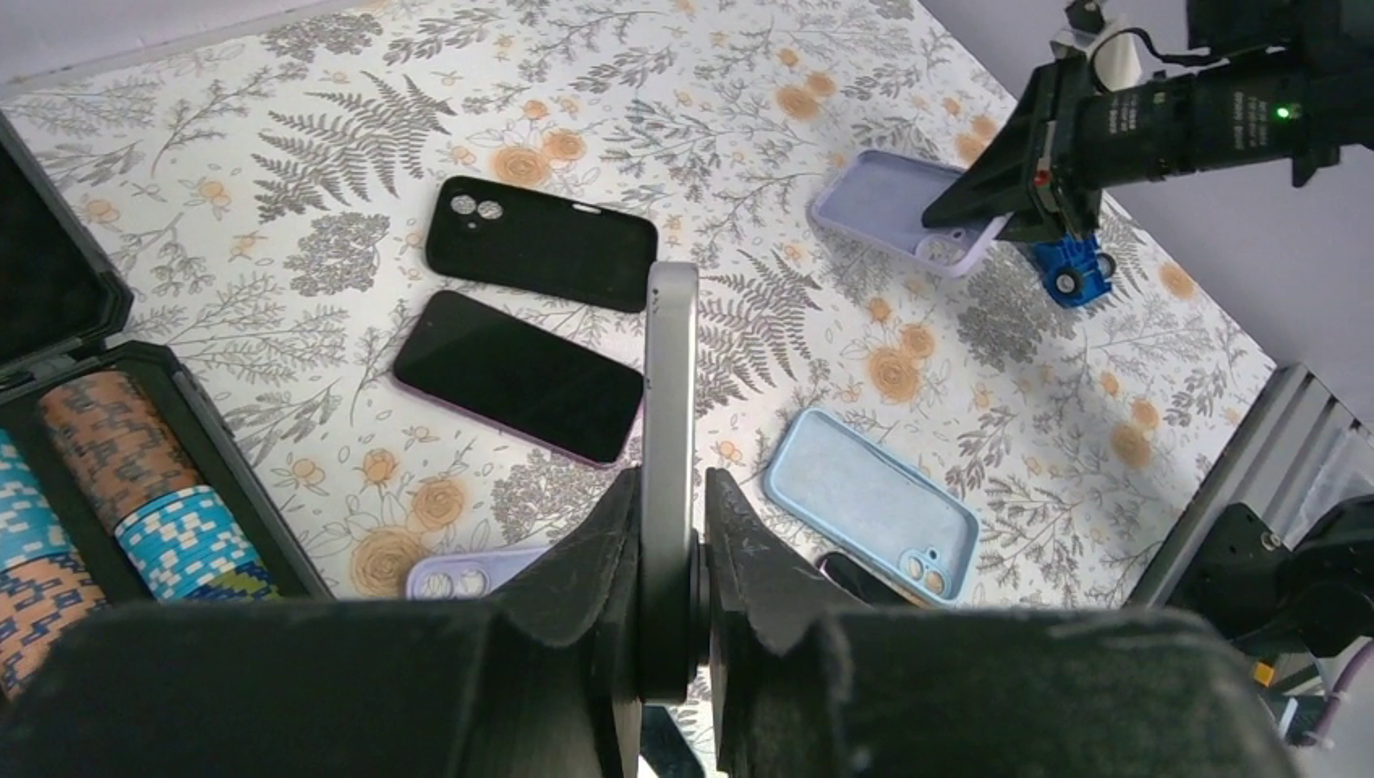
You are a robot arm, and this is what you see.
How far from the camera would you say the purple case located at [870, 203] is, in cm? Reply in plain English.
Answer: The camera sees the purple case located at [870, 203] at a depth of 53.9cm.
If I'm looking through this camera, how far away is the light blue case located at [841, 485], in cm? Reply in plain English.
Answer: The light blue case located at [841, 485] lies at roughly 47.3cm from the camera.
The black case located at [64, 290] is how far from the camera, in cm? Reply in plain English.
Answer: From the viewpoint of this photo, the black case located at [64, 290] is 32.4cm away.
Please, the length of the light blue case located at [841, 485], in cm? Reply in plain English.
Answer: Along its longest axis, the light blue case located at [841, 485] measures 15.5cm.
